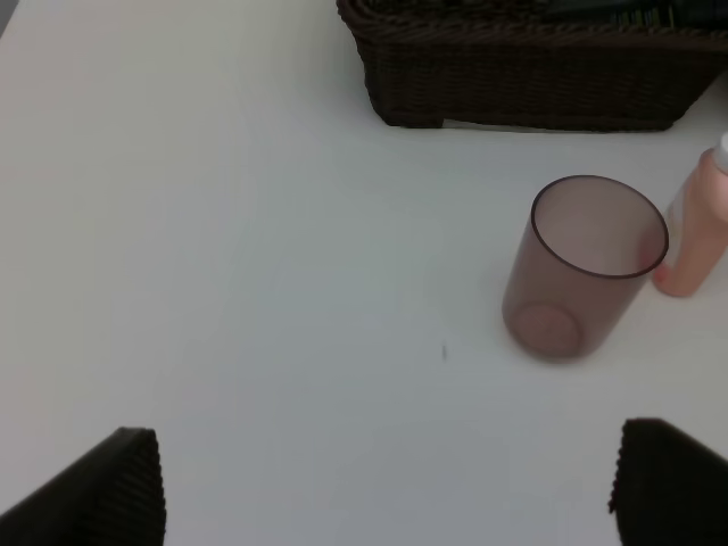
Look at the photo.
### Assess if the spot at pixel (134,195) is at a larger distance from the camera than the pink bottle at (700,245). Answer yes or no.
Yes.

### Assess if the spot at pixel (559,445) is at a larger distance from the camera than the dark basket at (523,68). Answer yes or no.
No.

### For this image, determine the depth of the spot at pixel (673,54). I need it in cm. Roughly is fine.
~48 cm.

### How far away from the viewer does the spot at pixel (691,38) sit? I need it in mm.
~461 mm.

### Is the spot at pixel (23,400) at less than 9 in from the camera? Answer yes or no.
No.

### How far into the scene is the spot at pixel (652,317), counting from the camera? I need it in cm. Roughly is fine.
~46 cm.

